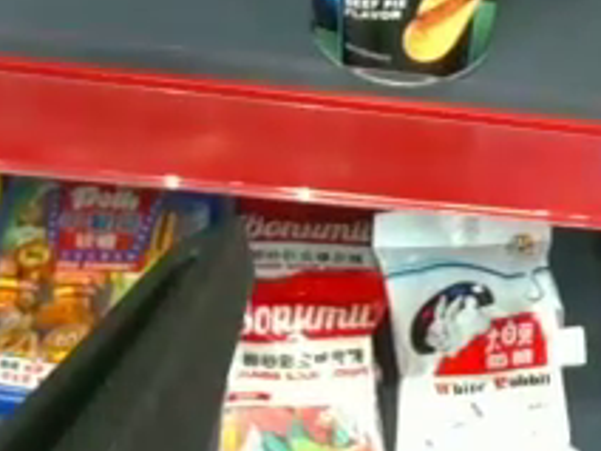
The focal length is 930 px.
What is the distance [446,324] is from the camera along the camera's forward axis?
26.83 inches

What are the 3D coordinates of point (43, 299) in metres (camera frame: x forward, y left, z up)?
(0.725, 0.173, -0.055)

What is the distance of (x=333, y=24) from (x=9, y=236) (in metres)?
0.496

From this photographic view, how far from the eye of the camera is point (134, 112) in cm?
33.6

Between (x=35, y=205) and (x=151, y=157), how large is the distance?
0.446 meters

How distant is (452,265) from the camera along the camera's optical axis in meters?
0.703

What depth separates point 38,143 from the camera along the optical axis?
13.65 inches

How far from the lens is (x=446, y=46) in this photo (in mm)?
308

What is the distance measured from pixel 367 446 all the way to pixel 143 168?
0.374 metres

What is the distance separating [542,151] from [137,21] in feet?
0.475

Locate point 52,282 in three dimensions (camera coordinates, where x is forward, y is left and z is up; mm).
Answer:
(732, 169, -43)

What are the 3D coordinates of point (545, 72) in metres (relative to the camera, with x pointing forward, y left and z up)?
(0.327, -0.087, 0.054)

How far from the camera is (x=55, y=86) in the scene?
33.5cm

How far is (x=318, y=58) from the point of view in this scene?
33.2 cm

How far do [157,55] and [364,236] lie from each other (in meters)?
0.437

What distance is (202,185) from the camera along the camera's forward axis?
0.346m

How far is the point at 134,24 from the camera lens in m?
0.345

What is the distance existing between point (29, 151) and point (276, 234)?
423 millimetres
